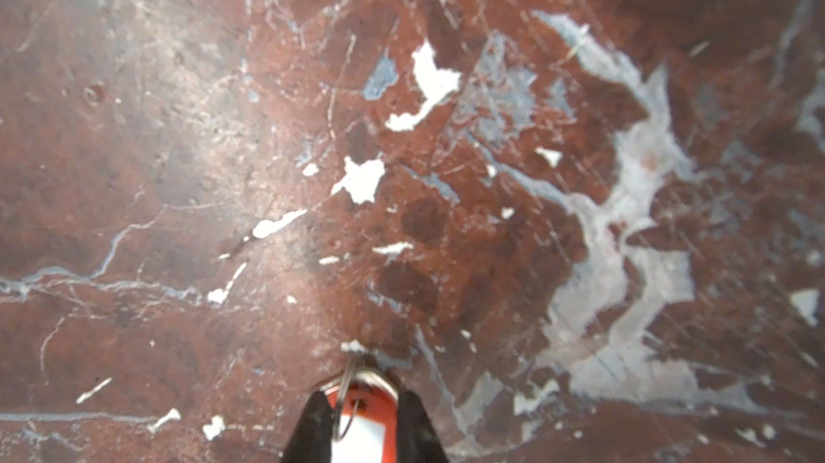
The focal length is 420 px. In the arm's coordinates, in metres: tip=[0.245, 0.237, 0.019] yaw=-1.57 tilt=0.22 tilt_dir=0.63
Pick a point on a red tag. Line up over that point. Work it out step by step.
Red tag: pixel (358, 446)
Where the gripper would land: (358, 376)
Gap right in the picture ≈ 0.000 m
Gap up in the picture ≈ -0.019 m
Picture right, in the arm's axes = (cos(yaw), sin(yaw)) = (cos(-1.57), sin(-1.57)) = (0.001, -1.000)
Picture up, in the arm's axes = (-sin(yaw), cos(yaw)) = (1.000, 0.001)
Move = gap right * picture right + gap up * picture up = 0.000 * (0.001, -1.000) + (-0.019) * (1.000, 0.001) = (-0.019, 0.000) m
Goal = tip + move = (0.245, 0.237) + (-0.019, 0.000) = (0.226, 0.237) m
Distance to move = sqrt((-0.019)^2 + 0.000^2) = 0.019 m
Already lined up (within 0.02 m)? 0.019 < 0.02, so yes
